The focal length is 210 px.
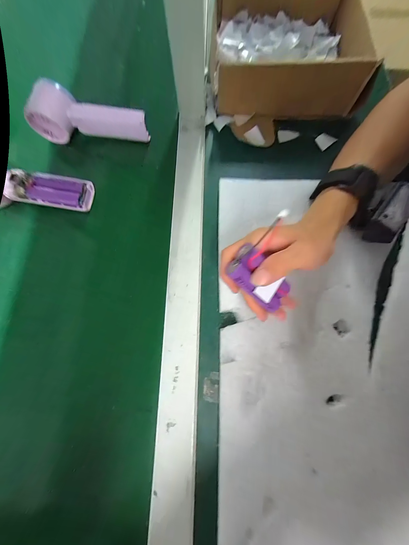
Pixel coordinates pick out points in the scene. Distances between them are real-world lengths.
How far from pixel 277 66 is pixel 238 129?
0.082m

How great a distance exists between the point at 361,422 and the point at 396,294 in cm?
13.5

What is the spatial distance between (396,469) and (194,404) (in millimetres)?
196

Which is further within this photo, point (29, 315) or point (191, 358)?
point (29, 315)

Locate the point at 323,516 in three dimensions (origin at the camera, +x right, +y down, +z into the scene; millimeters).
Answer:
(107, 222, 194)

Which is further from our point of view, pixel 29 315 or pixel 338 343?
pixel 29 315

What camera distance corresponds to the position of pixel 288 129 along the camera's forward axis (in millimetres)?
325

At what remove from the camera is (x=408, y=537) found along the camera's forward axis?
0.618 feet

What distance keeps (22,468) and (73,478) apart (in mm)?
86

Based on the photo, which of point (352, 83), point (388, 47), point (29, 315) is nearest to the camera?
point (352, 83)

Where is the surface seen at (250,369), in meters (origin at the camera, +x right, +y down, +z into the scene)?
(0.050, 0.105, 0.231)

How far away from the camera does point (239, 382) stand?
227 mm

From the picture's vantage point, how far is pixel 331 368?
9.02 inches

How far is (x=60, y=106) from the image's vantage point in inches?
11.75

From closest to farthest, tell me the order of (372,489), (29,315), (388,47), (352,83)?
(372,489)
(352,83)
(29,315)
(388,47)

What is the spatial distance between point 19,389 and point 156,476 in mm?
419

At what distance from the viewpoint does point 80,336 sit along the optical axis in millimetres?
560

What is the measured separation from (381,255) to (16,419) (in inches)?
26.71

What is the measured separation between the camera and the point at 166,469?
0.698 ft

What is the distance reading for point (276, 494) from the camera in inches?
7.82

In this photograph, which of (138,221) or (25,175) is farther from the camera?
(138,221)

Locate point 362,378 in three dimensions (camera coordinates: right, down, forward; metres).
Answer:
(0.164, 0.110, 0.222)

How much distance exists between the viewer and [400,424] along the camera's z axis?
206mm
